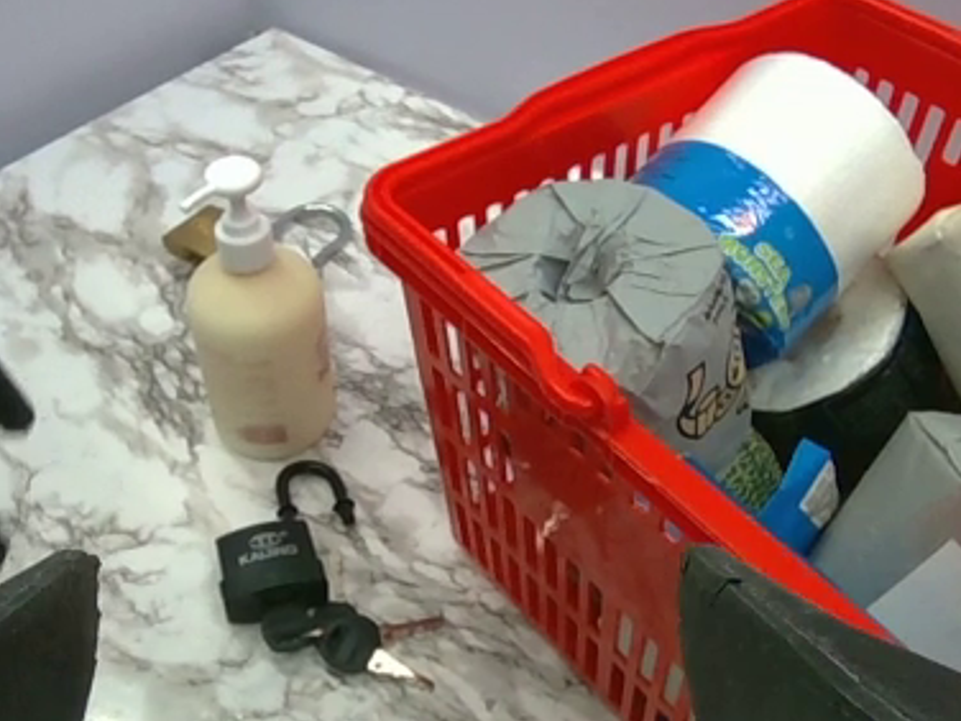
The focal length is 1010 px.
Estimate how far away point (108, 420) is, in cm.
64.8
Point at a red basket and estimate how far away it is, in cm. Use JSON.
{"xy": [576, 507], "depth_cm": 40.9}
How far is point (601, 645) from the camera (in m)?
0.468
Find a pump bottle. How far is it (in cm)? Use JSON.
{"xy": [256, 313], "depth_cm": 54.1}
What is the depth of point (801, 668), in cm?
9.9
